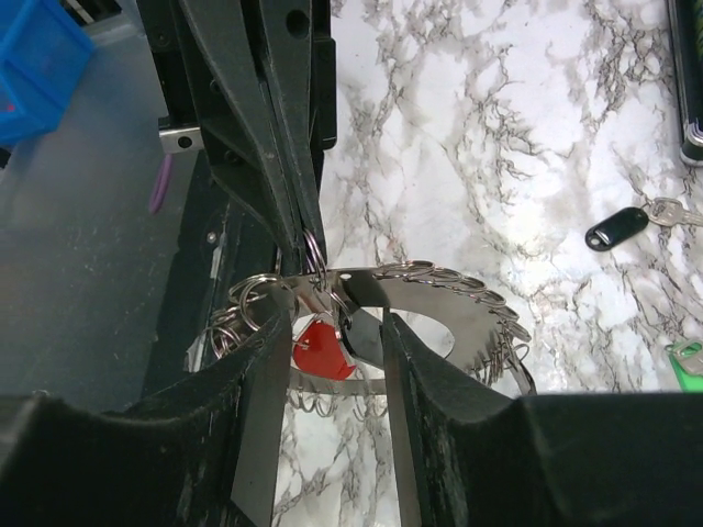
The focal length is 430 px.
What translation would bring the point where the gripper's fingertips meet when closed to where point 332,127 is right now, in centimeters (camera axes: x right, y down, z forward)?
(-0.4, -8.4, 5.3)

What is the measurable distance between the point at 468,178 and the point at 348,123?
158 millimetres

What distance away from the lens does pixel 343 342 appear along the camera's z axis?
0.153m

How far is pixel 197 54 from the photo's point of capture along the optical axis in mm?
157

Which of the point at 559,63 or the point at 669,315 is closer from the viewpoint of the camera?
the point at 669,315

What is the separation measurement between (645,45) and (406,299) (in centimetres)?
40.5

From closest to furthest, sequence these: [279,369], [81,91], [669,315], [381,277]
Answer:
[279,369]
[381,277]
[669,315]
[81,91]

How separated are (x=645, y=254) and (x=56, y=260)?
0.634 meters

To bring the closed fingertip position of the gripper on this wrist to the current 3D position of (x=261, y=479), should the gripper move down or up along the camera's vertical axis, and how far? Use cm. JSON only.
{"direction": "down", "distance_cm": 3.0}

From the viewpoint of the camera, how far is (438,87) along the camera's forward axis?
0.459 meters

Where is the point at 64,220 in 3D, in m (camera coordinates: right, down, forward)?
(-0.388, -0.061, 0.570)

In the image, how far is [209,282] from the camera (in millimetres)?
442

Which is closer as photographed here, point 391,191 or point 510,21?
point 391,191

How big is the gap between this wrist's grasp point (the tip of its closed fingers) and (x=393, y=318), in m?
0.022

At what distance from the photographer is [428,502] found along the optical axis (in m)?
0.069

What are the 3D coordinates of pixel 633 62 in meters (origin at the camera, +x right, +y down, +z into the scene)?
(0.259, -0.189, 0.395)

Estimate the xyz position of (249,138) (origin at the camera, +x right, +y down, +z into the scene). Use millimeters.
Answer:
(-34, -42, 141)

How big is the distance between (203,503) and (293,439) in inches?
11.89

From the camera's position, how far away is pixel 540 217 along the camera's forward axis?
36.0 centimetres

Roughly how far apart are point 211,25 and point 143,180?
1.548ft

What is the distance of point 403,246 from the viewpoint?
39.1 centimetres

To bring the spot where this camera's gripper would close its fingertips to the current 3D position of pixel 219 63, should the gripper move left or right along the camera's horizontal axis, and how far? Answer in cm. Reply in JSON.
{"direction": "left", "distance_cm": 3.7}

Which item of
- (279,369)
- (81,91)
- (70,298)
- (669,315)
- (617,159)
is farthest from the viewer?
(81,91)

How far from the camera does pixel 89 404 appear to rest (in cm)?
42.6

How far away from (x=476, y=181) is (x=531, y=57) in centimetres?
15.7

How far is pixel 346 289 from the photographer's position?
15.3 cm

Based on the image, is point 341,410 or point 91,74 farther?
point 91,74
